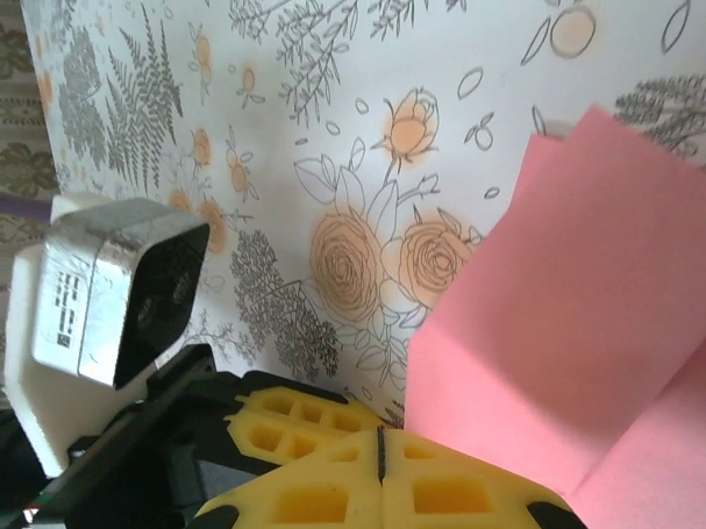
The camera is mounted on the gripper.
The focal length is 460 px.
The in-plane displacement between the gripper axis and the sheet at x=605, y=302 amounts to 4.6 centimetres right and 2.8 centimetres up.
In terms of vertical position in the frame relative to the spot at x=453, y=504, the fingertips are further up.
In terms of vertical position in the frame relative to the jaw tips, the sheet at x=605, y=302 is further up.
